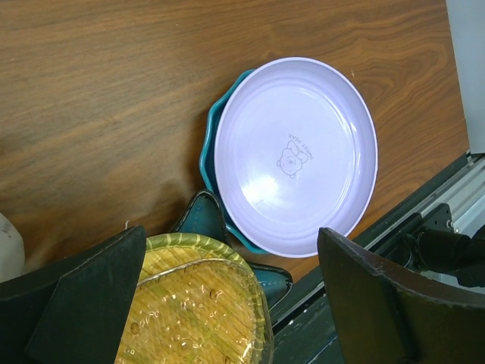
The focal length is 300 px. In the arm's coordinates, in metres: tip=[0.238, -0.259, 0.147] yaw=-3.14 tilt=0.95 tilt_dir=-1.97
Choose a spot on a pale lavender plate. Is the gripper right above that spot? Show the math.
Pale lavender plate: at (295, 149)
Where the gripper would land: (162, 212)
Offset right in the picture ≈ 0.136 m
Offset up in the picture ≈ 0.063 m
Picture right, in the arm's axes = (cos(yaw), sin(yaw)) = (cos(-3.14), sin(-3.14)) = (-1.000, -0.002)
Picture up, in the arm's axes = (-sin(yaw), cos(yaw)) = (0.002, -1.000)
Move = offset right · picture right + offset up · picture up = 0.136 · (-1.000, -0.002) + 0.063 · (0.002, -1.000) = (-0.136, -0.063) m
New position = tip + move = (0.238, -0.259) + (-0.136, -0.063) = (0.102, -0.322) m
Distance to move = √((-0.136)² + (-0.063)²) = 0.150 m
Lined up (within 0.02 m)? 0.150 ≥ 0.02, so no
